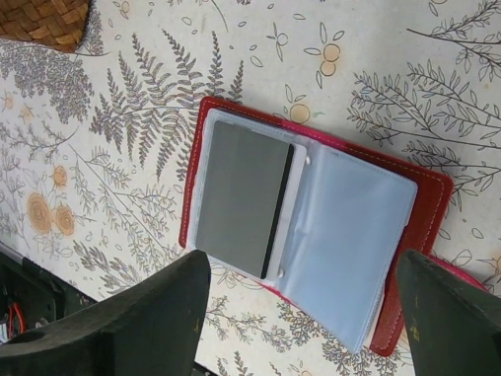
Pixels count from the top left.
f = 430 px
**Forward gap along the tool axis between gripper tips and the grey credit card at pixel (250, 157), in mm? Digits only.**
96

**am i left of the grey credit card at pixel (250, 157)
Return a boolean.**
false

